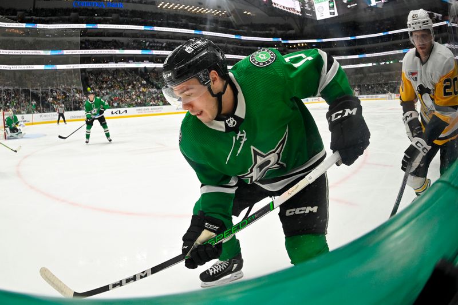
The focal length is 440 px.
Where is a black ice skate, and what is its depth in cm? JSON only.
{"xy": [222, 272], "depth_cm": 212.3}
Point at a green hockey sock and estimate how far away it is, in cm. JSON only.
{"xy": [305, 247], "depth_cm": 176.5}
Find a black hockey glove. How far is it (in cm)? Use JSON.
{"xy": [347, 128], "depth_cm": 190.8}
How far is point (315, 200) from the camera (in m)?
2.186
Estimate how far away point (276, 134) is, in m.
2.136
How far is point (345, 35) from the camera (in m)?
1.761
